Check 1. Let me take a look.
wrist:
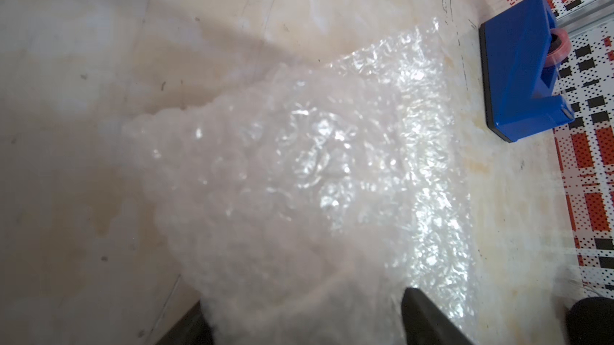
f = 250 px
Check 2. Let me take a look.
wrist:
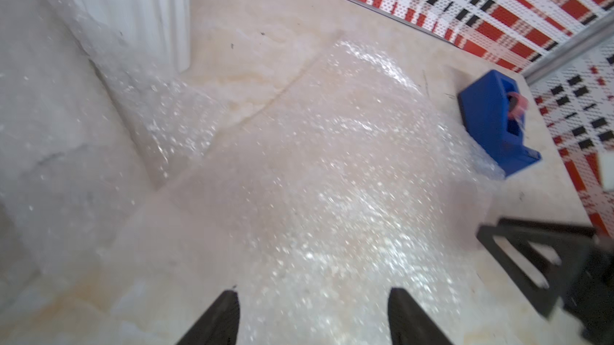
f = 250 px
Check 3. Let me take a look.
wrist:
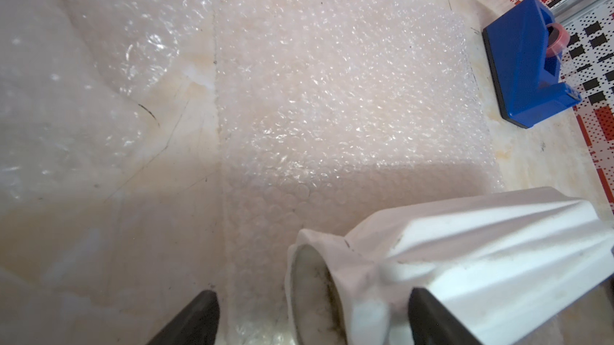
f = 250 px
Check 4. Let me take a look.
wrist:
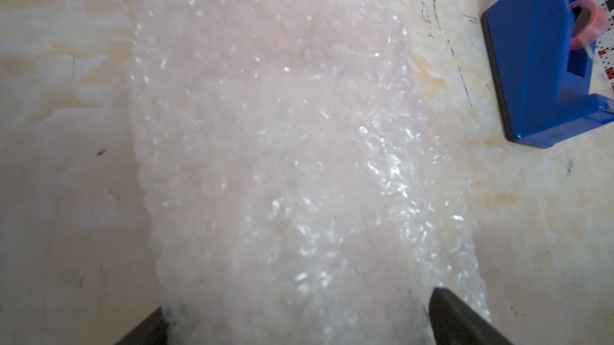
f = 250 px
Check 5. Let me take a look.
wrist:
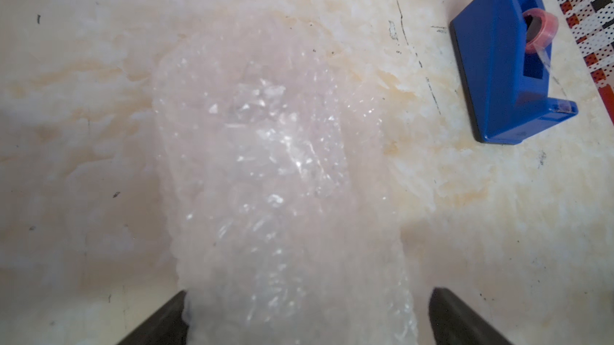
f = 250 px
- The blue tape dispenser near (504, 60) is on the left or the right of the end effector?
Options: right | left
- right
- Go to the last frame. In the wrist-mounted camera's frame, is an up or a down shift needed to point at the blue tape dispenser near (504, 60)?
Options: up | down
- up
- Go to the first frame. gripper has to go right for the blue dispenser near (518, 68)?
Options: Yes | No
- Yes
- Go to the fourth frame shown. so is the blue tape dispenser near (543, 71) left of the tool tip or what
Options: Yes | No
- No
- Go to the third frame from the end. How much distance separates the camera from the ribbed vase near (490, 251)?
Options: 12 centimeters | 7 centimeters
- 12 centimeters
